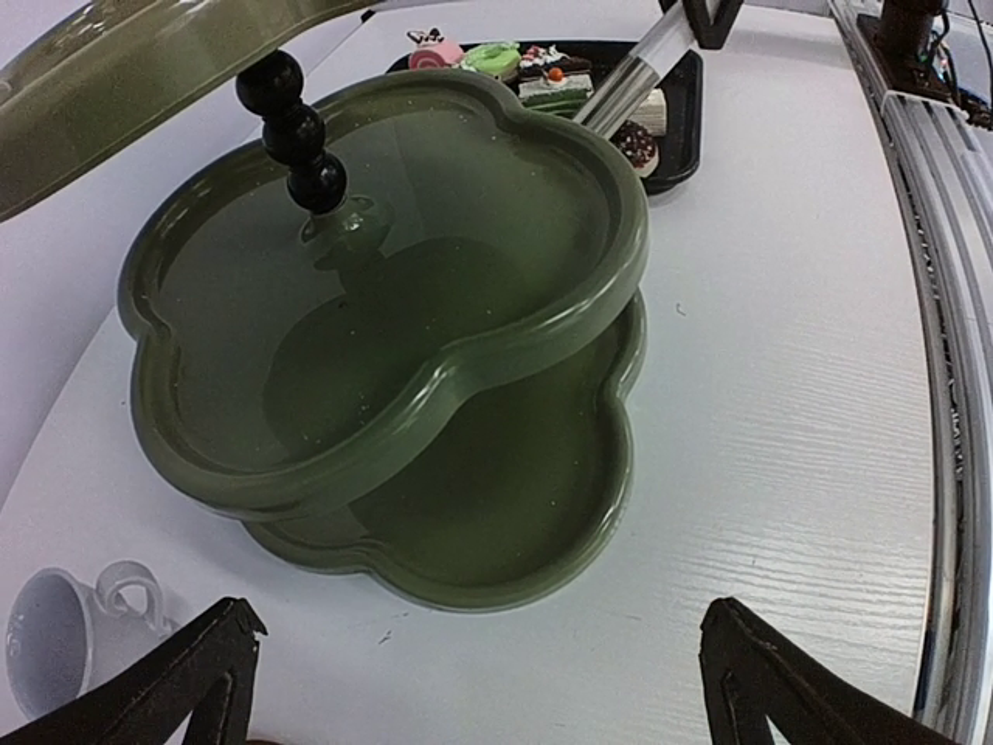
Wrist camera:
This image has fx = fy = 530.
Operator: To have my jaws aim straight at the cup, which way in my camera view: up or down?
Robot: down
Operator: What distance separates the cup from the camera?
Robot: ~18.3 cm
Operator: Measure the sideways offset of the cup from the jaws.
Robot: 18.6 cm to the left
